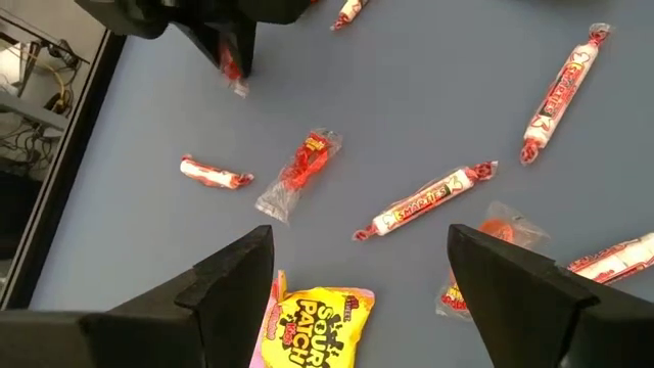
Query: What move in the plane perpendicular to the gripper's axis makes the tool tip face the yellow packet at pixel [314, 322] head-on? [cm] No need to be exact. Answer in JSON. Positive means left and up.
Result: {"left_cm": 2, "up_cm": -9}
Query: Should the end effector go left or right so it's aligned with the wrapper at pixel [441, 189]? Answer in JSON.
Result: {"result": "right"}
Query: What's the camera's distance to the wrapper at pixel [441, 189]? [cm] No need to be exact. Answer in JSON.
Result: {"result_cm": 20}
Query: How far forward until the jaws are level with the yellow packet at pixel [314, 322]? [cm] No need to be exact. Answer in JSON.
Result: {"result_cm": 6}
